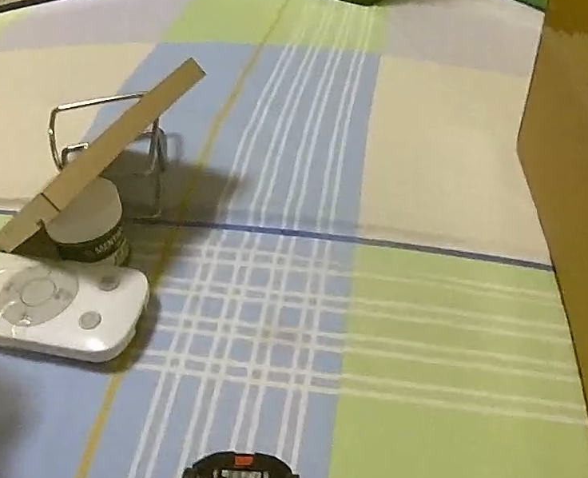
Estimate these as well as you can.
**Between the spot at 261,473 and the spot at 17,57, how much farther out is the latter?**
about 9.7 inches

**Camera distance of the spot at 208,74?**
about 13.6 inches

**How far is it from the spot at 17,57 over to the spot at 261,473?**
about 14.2 inches

